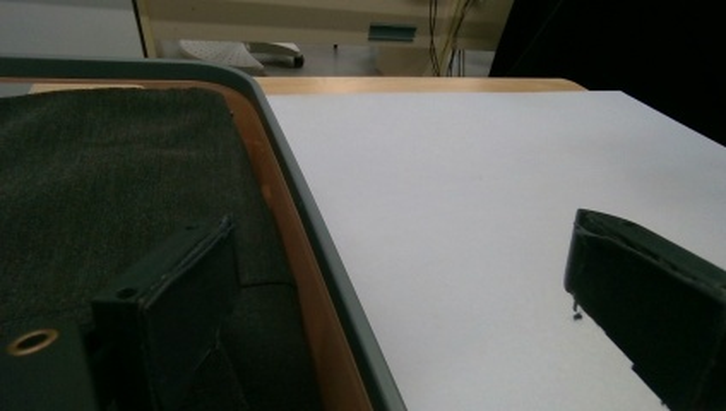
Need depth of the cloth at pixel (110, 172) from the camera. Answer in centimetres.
From the lens, the cloth at pixel (110, 172) is about 14.3cm away.

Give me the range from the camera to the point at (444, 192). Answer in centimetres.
Along the camera's viewing axis, the point at (444, 192) is 31.3cm out.

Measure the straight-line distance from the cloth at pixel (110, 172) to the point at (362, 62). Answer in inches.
The actual distance between the cloth at pixel (110, 172) and the point at (362, 62) is close to 89.3in.

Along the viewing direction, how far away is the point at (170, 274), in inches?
The range from the camera to the point at (170, 274) is 2.5in.

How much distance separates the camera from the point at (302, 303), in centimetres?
The point at (302, 303) has a depth from the camera of 14.3cm.

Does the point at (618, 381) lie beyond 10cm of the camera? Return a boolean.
true

